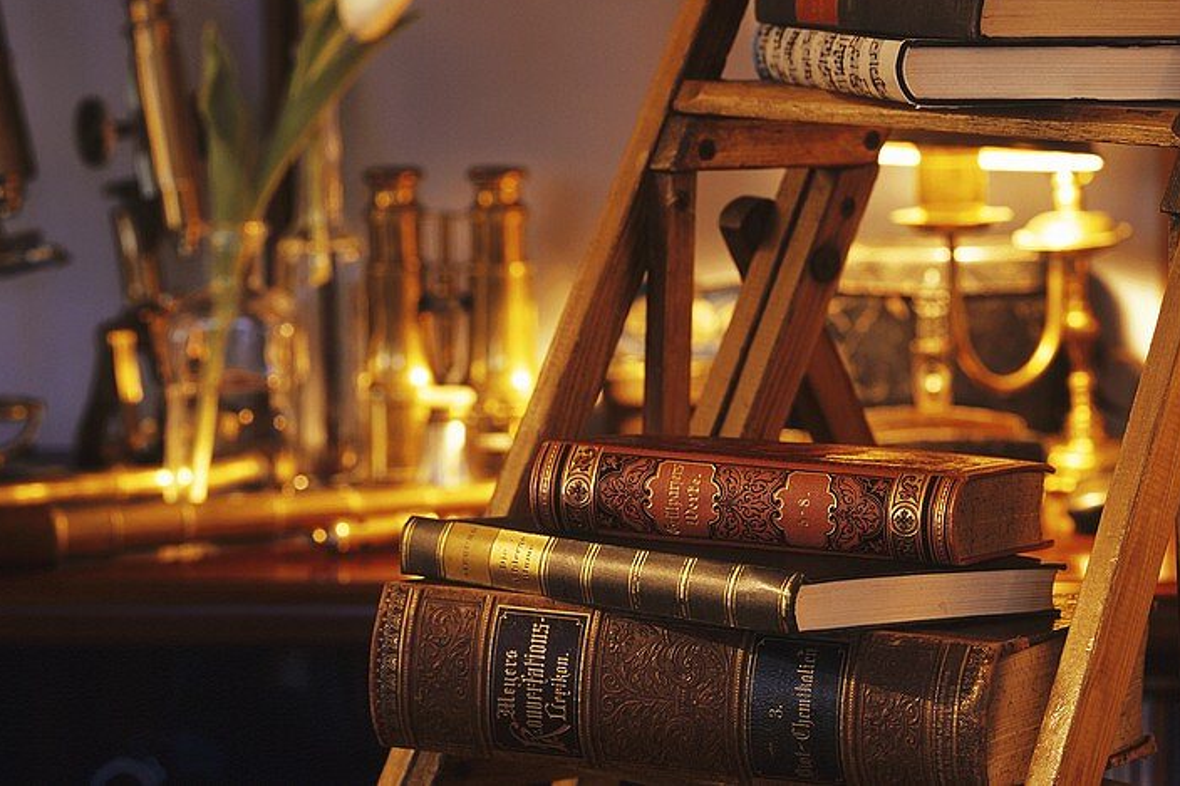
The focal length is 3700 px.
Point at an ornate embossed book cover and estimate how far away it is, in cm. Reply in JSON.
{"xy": [790, 495], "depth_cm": 148.0}
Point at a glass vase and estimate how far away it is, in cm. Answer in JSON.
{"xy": [227, 362], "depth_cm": 204.3}
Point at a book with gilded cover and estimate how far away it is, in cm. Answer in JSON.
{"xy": [718, 582], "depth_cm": 146.6}
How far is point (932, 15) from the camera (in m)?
1.520
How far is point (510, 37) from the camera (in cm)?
217.2
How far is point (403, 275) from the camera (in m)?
2.074
